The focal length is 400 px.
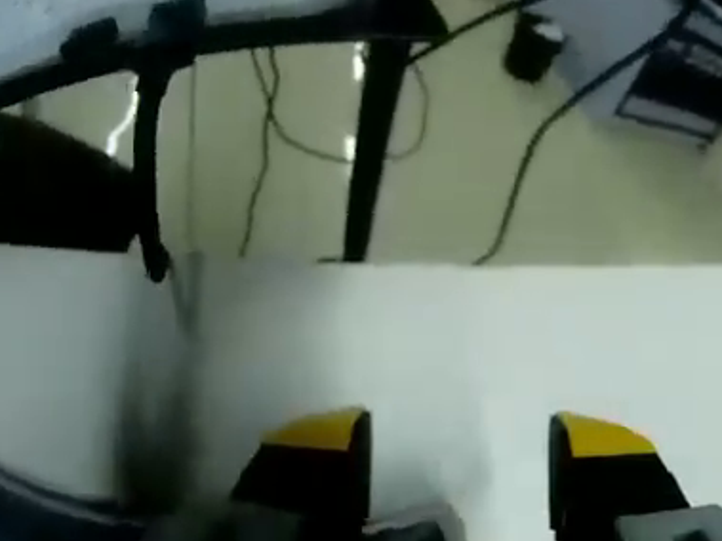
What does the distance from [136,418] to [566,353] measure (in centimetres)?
20.2

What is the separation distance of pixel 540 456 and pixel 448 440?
4.3 cm

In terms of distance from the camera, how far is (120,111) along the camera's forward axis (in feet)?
4.458

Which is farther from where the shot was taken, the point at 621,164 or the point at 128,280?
the point at 621,164

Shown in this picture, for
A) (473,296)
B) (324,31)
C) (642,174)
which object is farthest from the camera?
(642,174)

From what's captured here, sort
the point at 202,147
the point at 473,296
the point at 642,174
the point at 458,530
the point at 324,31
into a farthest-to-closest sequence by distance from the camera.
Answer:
the point at 642,174 → the point at 202,147 → the point at 473,296 → the point at 458,530 → the point at 324,31

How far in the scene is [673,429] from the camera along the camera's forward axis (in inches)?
6.23

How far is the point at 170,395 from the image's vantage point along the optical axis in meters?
0.152

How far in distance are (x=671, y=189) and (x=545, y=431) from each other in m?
1.854

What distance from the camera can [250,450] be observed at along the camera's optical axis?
0.480 ft

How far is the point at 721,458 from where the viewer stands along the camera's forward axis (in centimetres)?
14.7

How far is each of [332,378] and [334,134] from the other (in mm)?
1258

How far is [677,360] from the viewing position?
180mm

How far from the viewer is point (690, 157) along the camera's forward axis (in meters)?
1.577

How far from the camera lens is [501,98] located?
5.060 feet

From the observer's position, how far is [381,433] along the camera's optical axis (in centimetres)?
15.6

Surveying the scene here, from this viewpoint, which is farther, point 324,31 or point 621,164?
point 621,164

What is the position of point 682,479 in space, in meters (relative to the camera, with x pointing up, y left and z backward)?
(-0.120, -0.160, -0.143)

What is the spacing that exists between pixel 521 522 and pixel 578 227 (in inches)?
51.34

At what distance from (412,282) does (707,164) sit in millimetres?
2413

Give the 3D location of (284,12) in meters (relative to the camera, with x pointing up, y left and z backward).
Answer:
(0.063, 0.022, -0.085)

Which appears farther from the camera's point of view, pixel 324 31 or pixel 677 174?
pixel 677 174

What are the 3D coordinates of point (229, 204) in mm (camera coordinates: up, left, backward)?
(184, 397, -1152)
